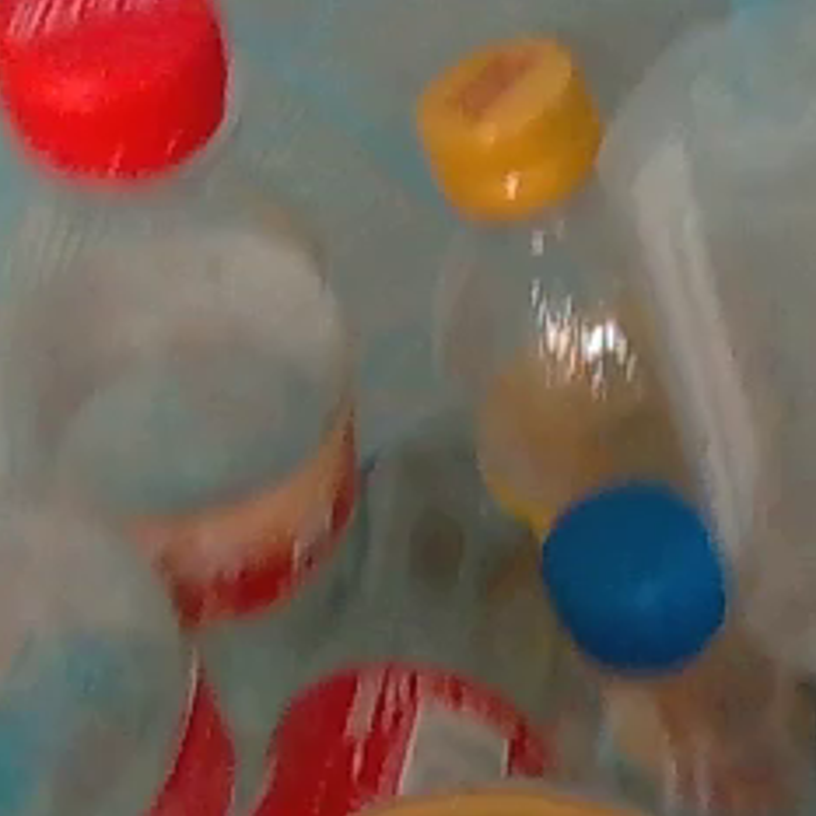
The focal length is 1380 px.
Q: Sliding the blue cap near x=632, y=579 straight sideways out of the frame, which way is the longer trip, left or right?
A: left
Q: Which vertical edge of the frame is the closest one to the blue cap near x=632, y=579, right or left?
A: right
